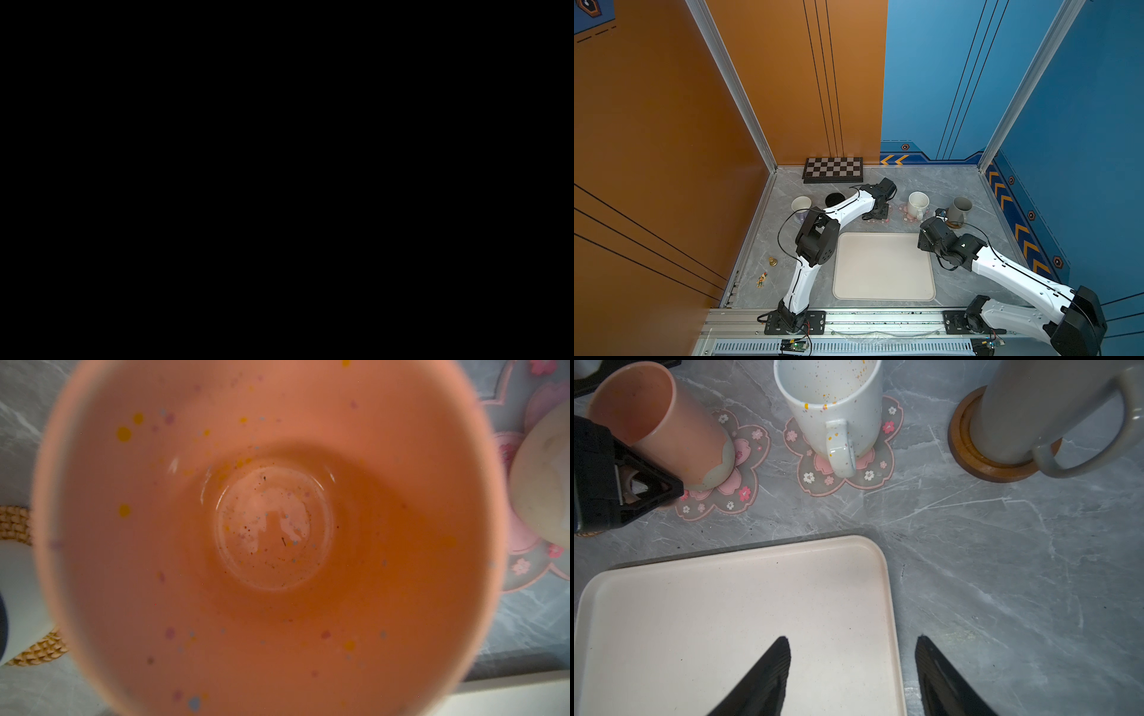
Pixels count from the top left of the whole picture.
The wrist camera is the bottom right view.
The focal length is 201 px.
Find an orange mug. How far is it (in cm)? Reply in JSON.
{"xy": [666, 421], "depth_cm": 17.2}
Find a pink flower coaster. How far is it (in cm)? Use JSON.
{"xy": [740, 492], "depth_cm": 25.9}
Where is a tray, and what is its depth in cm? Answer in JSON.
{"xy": [728, 606], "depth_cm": 23.2}
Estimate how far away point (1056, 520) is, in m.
0.20
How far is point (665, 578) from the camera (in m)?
0.25
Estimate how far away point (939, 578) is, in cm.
20.7
